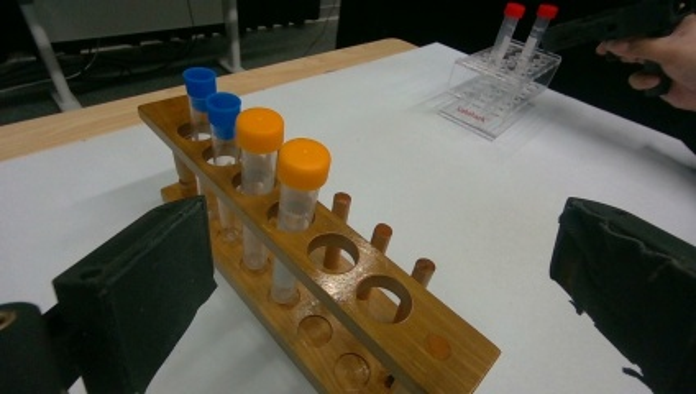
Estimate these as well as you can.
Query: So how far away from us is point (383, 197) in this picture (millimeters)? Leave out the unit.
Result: 324
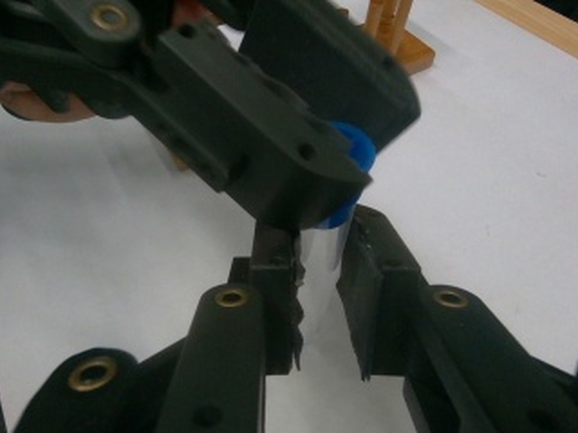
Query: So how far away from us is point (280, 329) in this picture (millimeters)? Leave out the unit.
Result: 78
